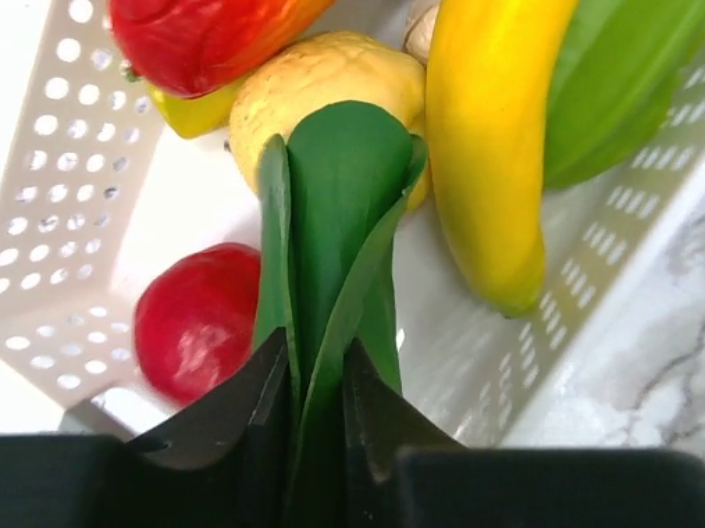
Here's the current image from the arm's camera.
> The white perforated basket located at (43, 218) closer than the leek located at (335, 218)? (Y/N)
N
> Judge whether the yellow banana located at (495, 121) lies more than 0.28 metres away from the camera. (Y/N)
N
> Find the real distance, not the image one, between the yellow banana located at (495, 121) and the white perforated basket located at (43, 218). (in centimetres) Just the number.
19.0
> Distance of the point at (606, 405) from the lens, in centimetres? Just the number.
23.1
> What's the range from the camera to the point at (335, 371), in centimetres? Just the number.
11.3
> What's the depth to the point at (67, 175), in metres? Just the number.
0.230
